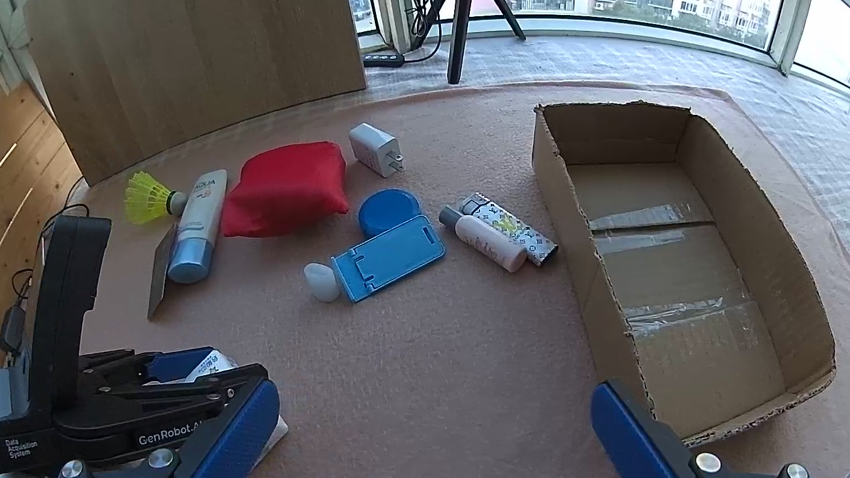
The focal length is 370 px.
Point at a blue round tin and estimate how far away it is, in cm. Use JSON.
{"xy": [388, 211], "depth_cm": 28.7}
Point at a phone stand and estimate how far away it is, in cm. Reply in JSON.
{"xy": [388, 263], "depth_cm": 26.5}
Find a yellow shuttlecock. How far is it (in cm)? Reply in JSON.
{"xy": [149, 198], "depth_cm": 31.7}
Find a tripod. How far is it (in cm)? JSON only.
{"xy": [462, 12], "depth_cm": 37.4}
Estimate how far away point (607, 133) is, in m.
0.282
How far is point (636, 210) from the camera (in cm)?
27.3
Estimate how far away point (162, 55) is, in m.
0.339
